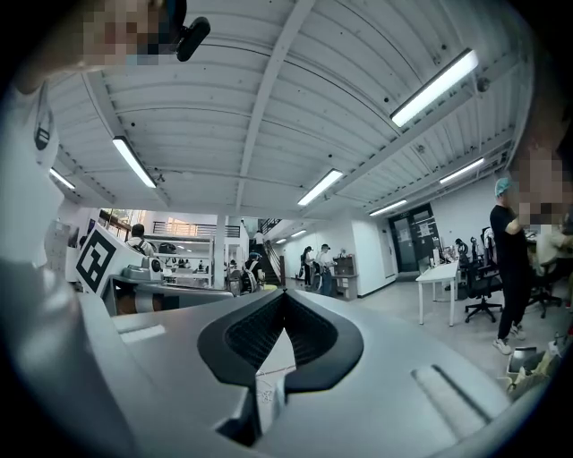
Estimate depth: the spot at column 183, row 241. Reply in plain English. I'd say 9.3 feet.
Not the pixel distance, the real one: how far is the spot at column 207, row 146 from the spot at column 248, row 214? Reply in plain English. Somewhere around 7.5 feet.
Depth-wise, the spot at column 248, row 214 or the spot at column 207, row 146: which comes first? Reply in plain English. Going with the spot at column 207, row 146.
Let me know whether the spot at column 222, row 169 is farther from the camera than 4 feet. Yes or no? Yes.
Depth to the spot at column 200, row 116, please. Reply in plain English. 3.9 feet, roughly.
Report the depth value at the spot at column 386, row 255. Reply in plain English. Its depth is about 13.9 feet.
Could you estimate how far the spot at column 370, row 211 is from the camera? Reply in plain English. It's roughly 13.4 feet from the lens.
